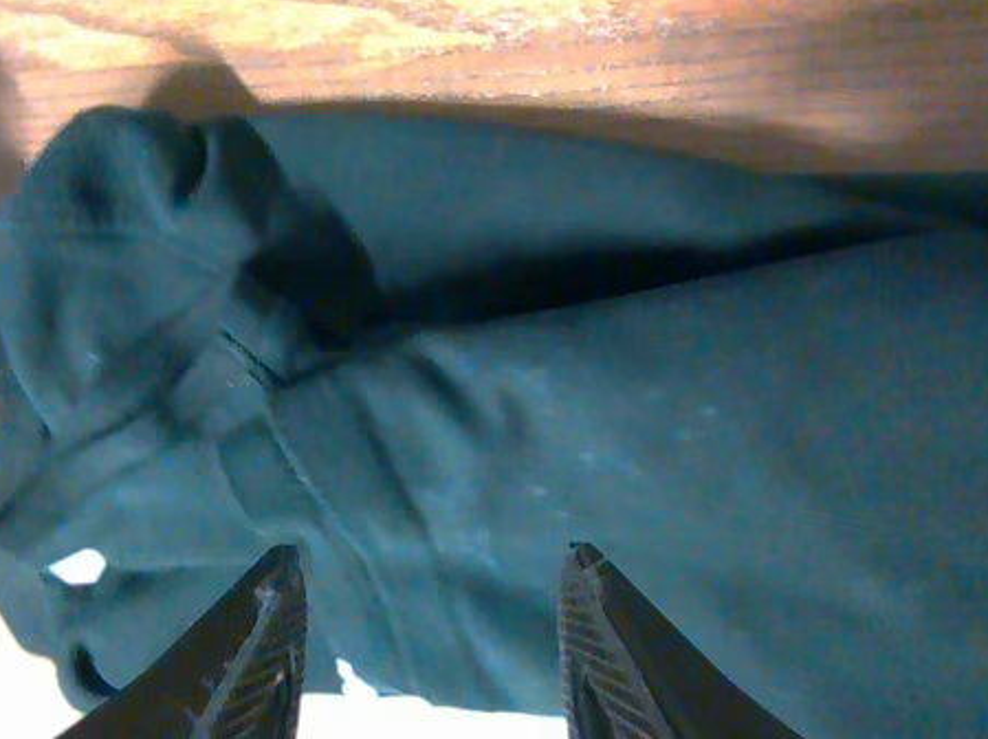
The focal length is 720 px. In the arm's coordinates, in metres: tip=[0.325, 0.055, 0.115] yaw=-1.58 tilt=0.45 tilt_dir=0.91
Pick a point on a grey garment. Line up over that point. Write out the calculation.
Grey garment: at (430, 346)
Where the gripper would land: (577, 408)
Error right in the image ~ -0.043 m
Error up in the image ~ 0.014 m
Image right, in the arm's axes = (cos(yaw), sin(yaw)) = (cos(-1.58), sin(-1.58)) = (-0.009, -1.000)
Image up, in the arm's axes = (-sin(yaw), cos(yaw)) = (1.000, -0.009)
Move = error right * image right + error up * image up = -0.043 * (-0.009, -1.000) + 0.014 * (1.000, -0.009) = (0.014, 0.043) m
New position = tip + move = (0.325, 0.055) + (0.014, 0.043) = (0.339, 0.098) m
Length of the move = sqrt(0.014**2 + 0.043**2) = 0.045 m
Lined up to begin with (within 0.02 m)? 0.045 >= 0.02, so no
